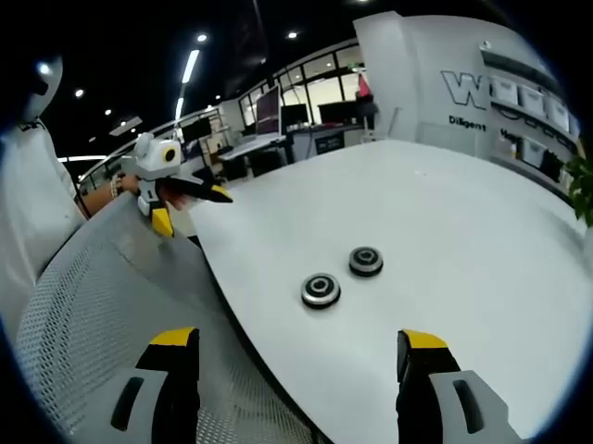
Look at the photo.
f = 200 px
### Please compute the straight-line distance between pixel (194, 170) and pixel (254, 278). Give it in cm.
Just about 358.7 cm.

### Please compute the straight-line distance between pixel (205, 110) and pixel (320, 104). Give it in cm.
Just about 309.2 cm.

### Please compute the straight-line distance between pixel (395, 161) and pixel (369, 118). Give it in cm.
Just about 194.4 cm.

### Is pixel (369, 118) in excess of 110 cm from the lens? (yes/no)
yes

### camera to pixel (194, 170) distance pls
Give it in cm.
Roughly 307.0 cm from the viewpoint.

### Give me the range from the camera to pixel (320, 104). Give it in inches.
Estimated at 113.3 in.

